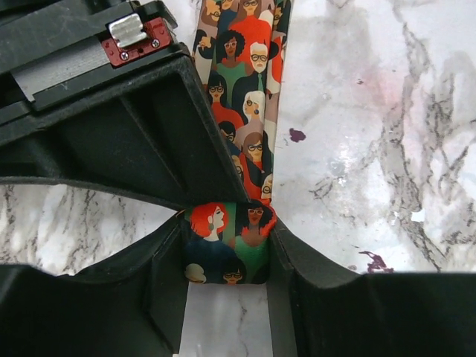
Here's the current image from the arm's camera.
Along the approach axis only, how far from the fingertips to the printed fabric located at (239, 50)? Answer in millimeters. 72 millimeters
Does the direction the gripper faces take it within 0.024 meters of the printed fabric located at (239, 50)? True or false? False
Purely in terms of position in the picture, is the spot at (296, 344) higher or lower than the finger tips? Lower
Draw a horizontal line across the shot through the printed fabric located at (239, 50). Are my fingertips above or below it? Below
